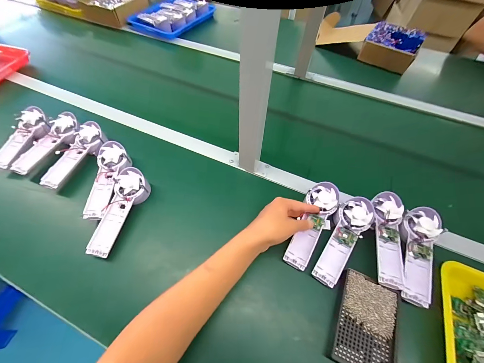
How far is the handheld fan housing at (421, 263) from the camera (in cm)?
39.7
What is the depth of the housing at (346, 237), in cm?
41.5
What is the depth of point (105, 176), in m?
0.451
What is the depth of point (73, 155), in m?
0.489
